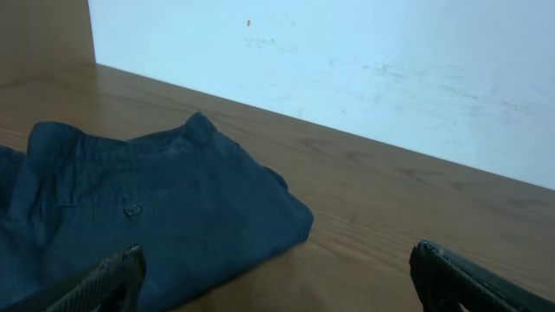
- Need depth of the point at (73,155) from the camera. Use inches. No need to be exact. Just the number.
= 12
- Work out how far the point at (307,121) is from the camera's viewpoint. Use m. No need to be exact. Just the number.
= 0.61
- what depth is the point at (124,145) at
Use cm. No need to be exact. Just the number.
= 35
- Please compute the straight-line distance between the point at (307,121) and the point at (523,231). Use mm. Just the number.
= 410
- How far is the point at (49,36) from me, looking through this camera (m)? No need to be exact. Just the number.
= 0.54
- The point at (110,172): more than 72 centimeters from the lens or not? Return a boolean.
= False
